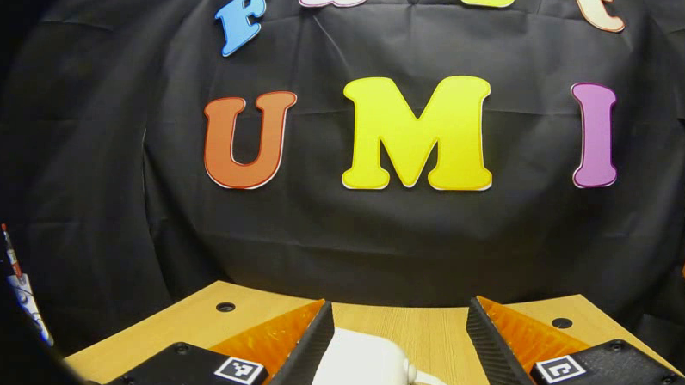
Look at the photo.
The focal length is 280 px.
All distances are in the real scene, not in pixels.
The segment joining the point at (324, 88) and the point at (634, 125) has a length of 0.833 metres.
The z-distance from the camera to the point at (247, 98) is 0.645 metres.
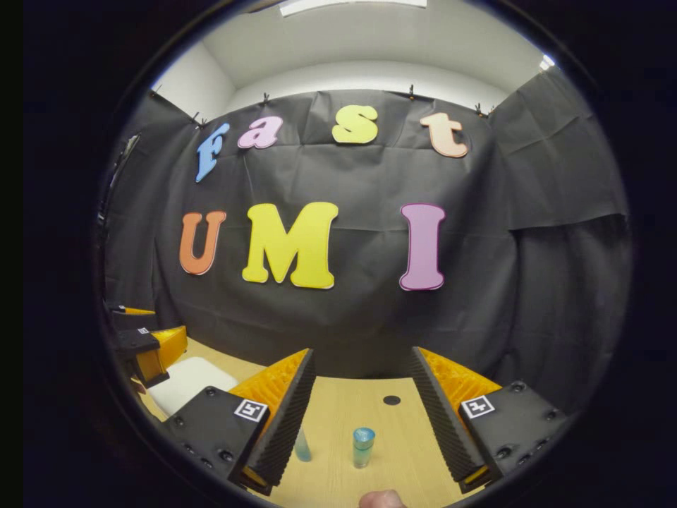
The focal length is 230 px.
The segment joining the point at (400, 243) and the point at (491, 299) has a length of 0.419 metres.
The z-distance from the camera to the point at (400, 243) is 0.737 metres.
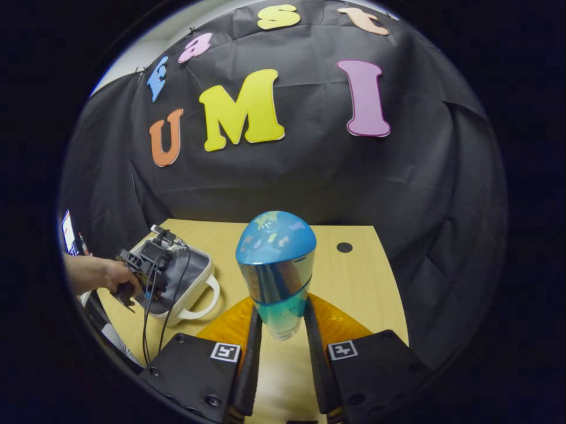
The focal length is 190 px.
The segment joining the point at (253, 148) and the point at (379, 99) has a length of 0.509 metres.
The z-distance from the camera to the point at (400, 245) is 0.752 metres.
